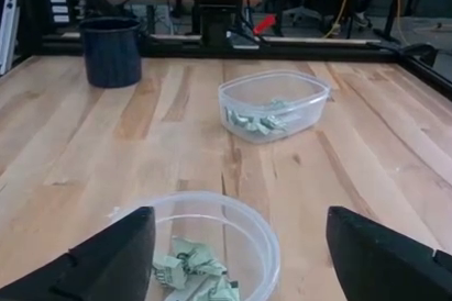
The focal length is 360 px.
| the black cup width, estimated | 80 millimetres |
